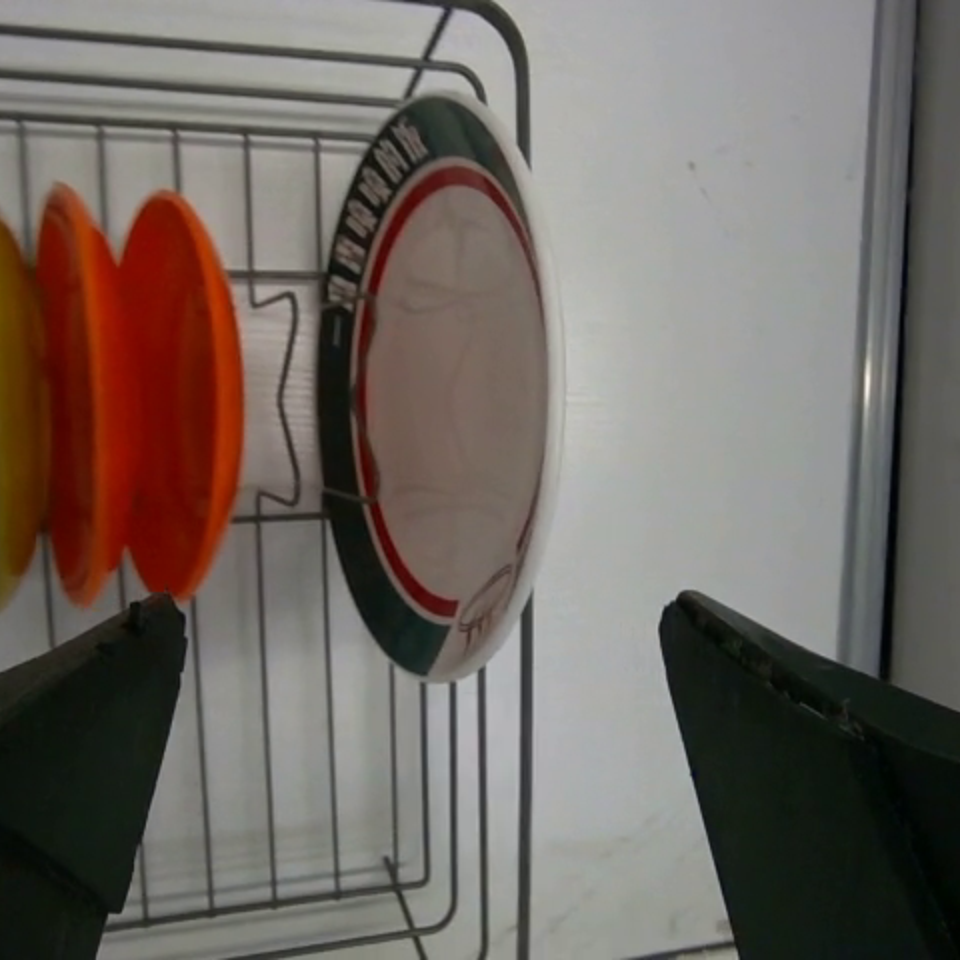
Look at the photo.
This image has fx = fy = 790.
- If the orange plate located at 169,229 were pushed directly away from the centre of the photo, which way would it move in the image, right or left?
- left
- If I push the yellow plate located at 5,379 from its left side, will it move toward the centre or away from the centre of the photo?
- toward the centre
